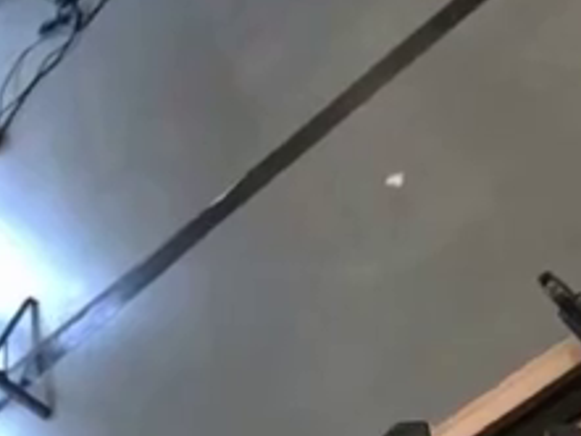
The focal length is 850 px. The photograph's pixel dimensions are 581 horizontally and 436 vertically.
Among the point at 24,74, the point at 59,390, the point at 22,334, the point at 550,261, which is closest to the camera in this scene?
the point at 550,261

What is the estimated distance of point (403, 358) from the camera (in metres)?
1.606

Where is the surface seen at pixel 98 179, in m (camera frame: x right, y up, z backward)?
(-0.545, 0.101, -2.607)

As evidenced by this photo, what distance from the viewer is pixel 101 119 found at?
2.748m

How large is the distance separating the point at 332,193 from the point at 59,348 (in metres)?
0.924

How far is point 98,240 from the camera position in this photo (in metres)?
2.474

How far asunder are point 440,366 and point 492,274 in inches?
7.77

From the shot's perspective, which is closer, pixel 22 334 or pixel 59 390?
pixel 59 390

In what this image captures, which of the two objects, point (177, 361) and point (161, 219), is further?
point (161, 219)

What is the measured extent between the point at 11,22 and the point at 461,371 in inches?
102.32

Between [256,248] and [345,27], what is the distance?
60.1cm

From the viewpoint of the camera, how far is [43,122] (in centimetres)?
297.7

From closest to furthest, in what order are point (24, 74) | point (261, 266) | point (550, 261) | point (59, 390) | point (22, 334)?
point (550, 261) < point (261, 266) < point (59, 390) < point (22, 334) < point (24, 74)

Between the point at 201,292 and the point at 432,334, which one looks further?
the point at 201,292

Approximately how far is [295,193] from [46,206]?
3.394 ft

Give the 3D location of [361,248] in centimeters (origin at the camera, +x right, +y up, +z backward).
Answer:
(15.3, -6.6, -180.3)

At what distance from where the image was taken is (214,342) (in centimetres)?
197.1

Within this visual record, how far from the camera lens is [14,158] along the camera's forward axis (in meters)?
3.001

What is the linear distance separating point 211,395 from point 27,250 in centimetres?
103.2

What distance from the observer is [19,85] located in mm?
3212

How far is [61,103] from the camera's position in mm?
2959

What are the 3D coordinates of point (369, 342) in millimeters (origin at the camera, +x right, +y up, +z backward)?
(158, -249, -1677)

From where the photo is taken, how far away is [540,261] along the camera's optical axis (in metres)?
1.501
